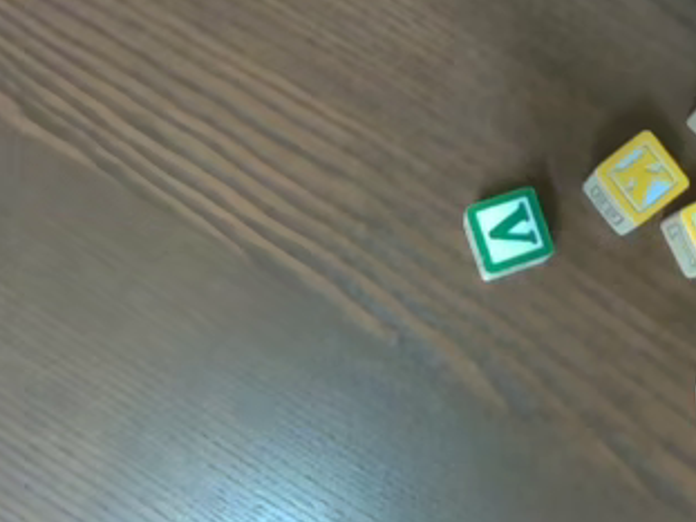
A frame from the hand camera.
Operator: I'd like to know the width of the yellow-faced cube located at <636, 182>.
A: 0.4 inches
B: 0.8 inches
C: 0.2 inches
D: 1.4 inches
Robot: D: 1.4 inches
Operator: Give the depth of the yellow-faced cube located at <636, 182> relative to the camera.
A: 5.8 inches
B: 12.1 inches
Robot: B: 12.1 inches
